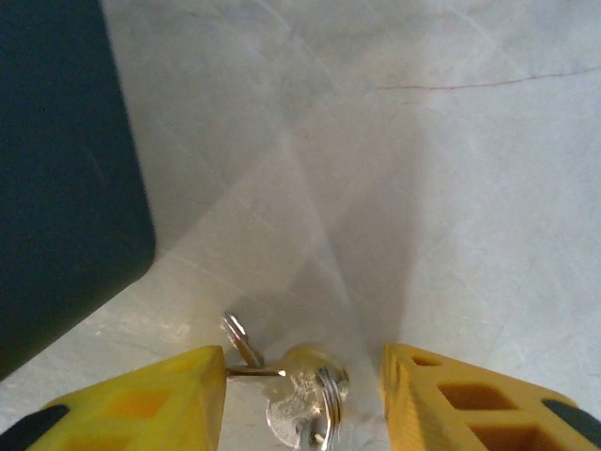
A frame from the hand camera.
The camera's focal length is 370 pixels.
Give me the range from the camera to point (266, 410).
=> Around 10.1 centimeters
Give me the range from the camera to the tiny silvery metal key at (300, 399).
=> Around 9.3 centimeters
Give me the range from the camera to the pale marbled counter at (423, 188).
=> Around 8.2 centimeters
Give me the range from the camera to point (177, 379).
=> Around 7.4 centimeters
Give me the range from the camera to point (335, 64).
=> Around 7.7 centimeters
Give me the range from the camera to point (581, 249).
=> Around 8.2 centimeters
